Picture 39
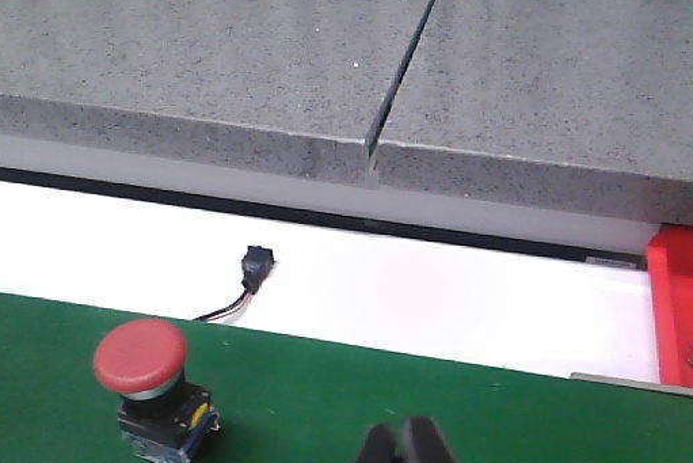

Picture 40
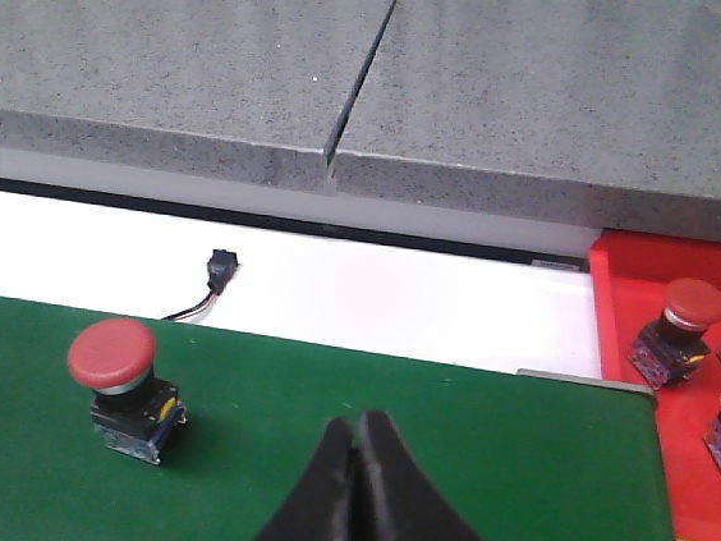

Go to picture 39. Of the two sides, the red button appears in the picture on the left.
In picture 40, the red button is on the left.
